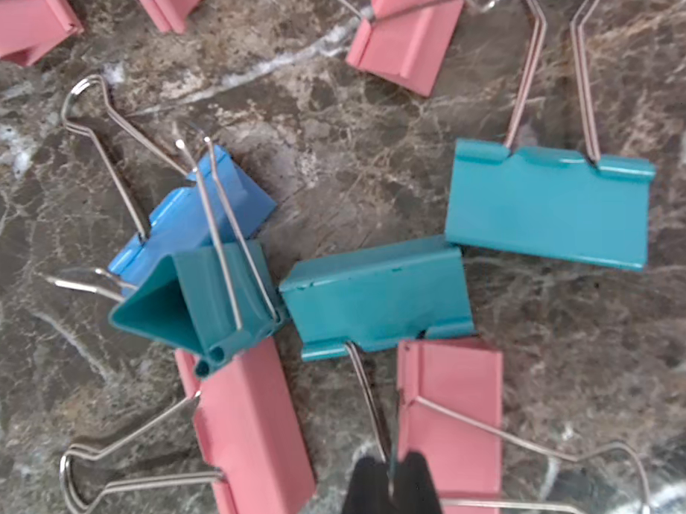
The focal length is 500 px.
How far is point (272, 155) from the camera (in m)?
0.162
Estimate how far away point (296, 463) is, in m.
0.144
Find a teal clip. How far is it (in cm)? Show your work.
Position in the image: (376, 297)
Opposite edges: (289, 315), (465, 283)
Apparent span = √((465 - 289)² + (315 - 283)²) = 179 px
True span ≈ 5.0 cm
Distance from the camera = focal length × true span / apparent span = 500 × 5.0 / 179 = 14.0 cm
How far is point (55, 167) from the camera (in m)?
0.174
